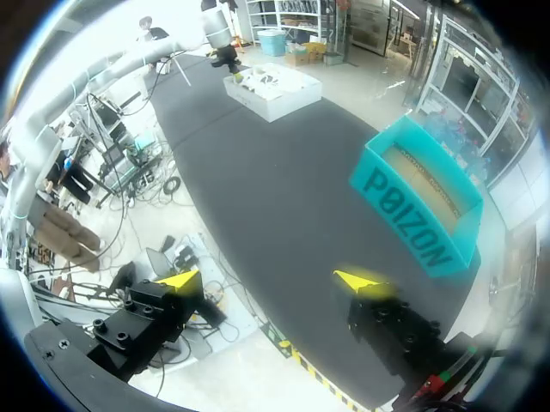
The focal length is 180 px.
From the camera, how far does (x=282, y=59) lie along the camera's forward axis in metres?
2.684

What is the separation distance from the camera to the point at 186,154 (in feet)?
2.065

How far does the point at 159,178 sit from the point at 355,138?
1788 mm

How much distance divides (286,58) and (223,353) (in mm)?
4022

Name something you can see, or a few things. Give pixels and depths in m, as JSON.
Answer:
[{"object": "teal box", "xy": [421, 207], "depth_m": 0.292}]

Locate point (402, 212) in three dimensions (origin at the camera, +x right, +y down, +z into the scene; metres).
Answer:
(0.326, 0.011, 0.356)

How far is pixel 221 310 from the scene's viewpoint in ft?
3.135

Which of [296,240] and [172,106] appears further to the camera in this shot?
[172,106]

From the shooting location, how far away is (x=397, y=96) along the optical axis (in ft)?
6.351

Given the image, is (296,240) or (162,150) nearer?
(296,240)

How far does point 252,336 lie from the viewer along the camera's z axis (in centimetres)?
91.9

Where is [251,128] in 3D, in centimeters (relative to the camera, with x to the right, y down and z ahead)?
(-6.8, -30.4, 64.3)

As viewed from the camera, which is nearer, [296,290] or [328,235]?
[296,290]

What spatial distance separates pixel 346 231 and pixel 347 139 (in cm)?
34.3

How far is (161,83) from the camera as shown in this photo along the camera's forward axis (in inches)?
44.42

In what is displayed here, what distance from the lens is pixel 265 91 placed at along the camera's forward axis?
755 mm

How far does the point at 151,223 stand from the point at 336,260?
62.29 inches

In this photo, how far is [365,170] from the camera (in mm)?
405
